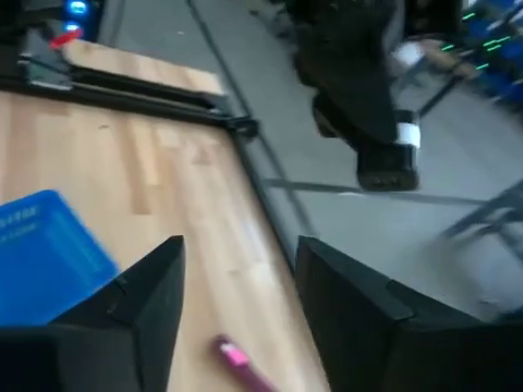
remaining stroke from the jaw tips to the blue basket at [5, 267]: 195 millimetres.
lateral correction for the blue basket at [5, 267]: Left.
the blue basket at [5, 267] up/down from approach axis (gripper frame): 130 millimetres down.
